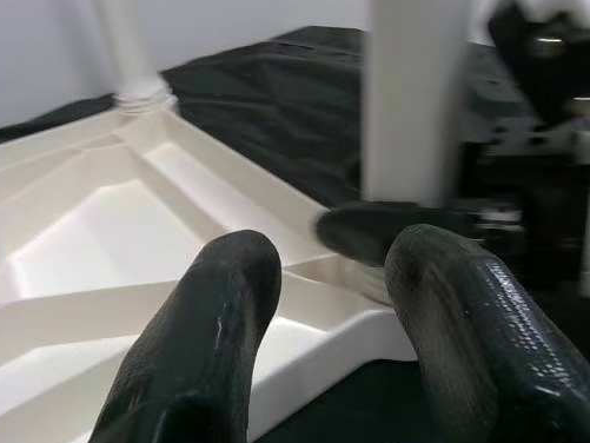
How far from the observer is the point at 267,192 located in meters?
0.28

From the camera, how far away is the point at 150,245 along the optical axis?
27.4 centimetres

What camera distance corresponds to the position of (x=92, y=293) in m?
0.21

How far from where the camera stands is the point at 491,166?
0.504 feet

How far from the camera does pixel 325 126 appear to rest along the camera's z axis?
1.276 feet

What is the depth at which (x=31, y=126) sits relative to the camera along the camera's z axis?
430 mm

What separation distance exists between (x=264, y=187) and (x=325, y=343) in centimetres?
12.4

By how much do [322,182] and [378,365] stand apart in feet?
0.47

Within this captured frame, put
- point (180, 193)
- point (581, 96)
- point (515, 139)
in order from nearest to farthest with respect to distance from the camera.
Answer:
point (581, 96), point (515, 139), point (180, 193)

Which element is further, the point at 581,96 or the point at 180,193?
the point at 180,193

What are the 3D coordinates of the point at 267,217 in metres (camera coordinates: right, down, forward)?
(-0.015, -0.002, 0.273)

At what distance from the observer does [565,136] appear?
144mm

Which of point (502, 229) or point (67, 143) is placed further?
point (67, 143)

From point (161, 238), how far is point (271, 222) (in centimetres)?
6.6

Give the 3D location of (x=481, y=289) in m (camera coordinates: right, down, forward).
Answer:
(0.026, 0.009, 0.067)

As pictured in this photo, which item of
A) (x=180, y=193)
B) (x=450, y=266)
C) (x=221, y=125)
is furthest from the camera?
(x=221, y=125)

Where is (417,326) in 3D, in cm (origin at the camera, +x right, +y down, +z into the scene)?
(2.2, 1.9, 8.6)

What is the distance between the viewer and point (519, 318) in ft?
0.20

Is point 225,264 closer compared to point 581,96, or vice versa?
point 225,264

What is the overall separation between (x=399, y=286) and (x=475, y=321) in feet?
0.10

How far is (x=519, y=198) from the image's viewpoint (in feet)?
0.49

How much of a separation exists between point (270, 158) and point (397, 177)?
0.20 m
